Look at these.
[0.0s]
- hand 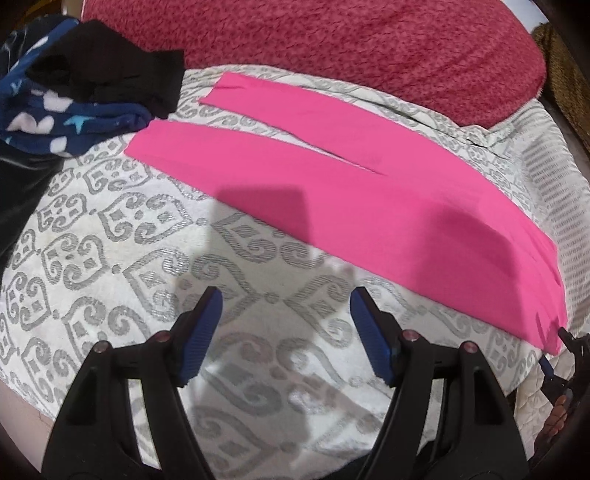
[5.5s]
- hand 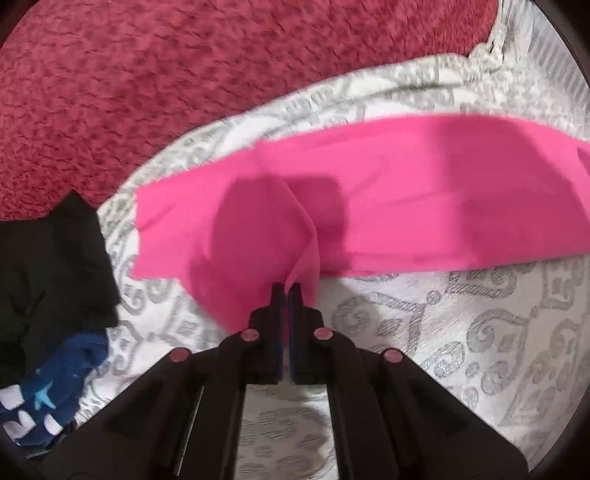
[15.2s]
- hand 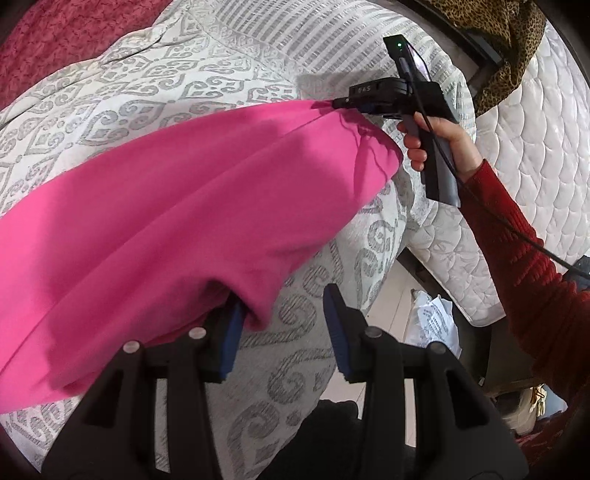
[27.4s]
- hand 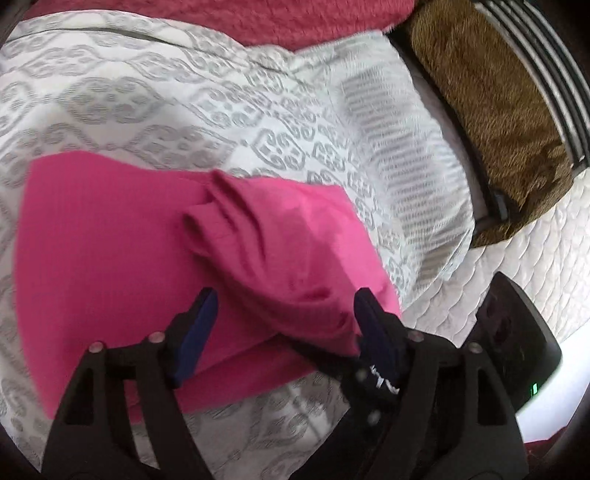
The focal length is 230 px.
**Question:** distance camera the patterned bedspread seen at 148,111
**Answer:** I'd estimate 0.147 meters.

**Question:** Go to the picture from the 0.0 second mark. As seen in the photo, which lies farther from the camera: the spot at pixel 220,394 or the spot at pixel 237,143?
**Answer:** I'd go with the spot at pixel 237,143.

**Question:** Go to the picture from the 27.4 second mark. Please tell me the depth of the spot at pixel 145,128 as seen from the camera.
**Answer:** Roughly 0.150 meters from the viewpoint.

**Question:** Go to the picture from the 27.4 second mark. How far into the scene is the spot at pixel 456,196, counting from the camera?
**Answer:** 0.436 meters from the camera.

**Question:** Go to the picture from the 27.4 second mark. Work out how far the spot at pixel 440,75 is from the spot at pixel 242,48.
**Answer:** I'd say 0.737 meters.

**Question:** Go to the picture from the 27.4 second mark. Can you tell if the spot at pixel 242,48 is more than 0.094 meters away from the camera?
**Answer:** yes

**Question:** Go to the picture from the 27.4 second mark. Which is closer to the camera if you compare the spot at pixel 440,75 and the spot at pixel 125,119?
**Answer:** The spot at pixel 125,119 is nearer.

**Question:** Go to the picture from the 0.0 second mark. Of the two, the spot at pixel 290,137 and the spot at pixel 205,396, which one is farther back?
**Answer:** The spot at pixel 290,137.

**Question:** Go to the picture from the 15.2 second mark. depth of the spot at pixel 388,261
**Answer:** Approximately 0.200 meters.

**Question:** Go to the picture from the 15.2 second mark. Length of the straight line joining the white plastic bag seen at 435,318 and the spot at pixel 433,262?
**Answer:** The distance is about 0.238 meters.

